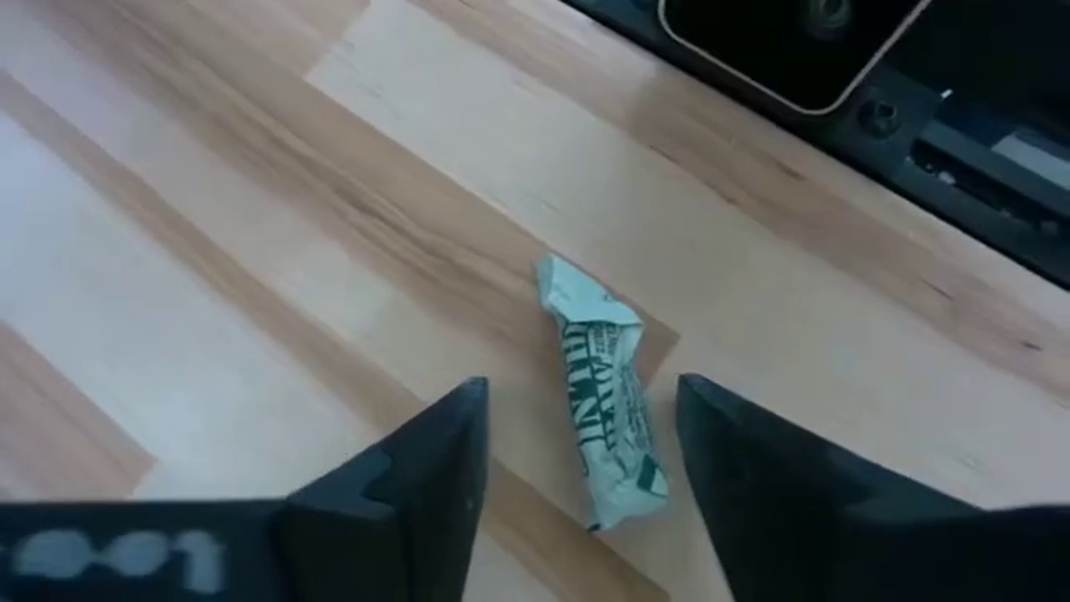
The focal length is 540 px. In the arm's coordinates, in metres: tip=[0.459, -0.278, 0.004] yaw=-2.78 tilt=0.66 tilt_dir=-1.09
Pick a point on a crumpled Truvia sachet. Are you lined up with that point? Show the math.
Crumpled Truvia sachet: pixel (604, 415)
Where the gripper would land if lowered vertically: (588, 401)
Offset right in the image: about 0.003 m
Offset up in the image: about -0.004 m
Image right, in the arm's axes = (cos(yaw), sin(yaw)) = (cos(-2.78), sin(-2.78)) = (-0.935, -0.354)
Image up, in the arm's axes = (-sin(yaw), cos(yaw)) = (0.354, -0.935)
Move = offset right * image right + offset up * image up = 0.003 * (-0.935, -0.354) + (-0.004) * (0.354, -0.935) = (-0.004, 0.003) m
Target = tip + move = (0.459, -0.278) + (-0.004, 0.003) = (0.455, -0.275) m
Distance to move = sqrt((-0.004)^2 + 0.003^2) = 0.005 m
Lined up (within 0.02 m)? 0.005 < 0.02, so yes
